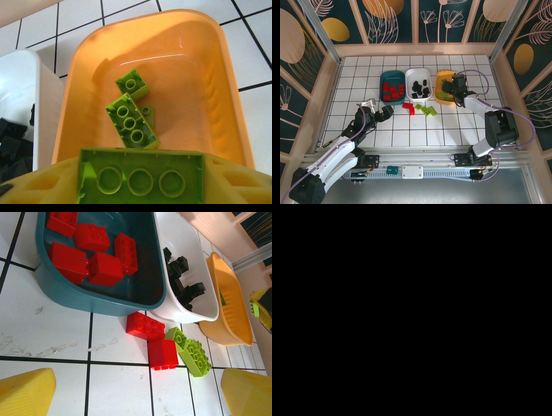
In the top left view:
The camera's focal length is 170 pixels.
- Along the line the hand is pointing, how far ahead of the fingertips does the white tray located at column 25, row 85 lie? Roughly is fine.
- Looks like 199 millimeters.
- Compute the lateral displacement of the white tray located at column 25, row 85 from the center of the fingertips. Roughly is fine.
- My estimate is 191 millimeters left.
- Say the depth of the glossy lime-green brick located at column 140, row 178. Roughly is fine.
- Looks like 79 millimeters.
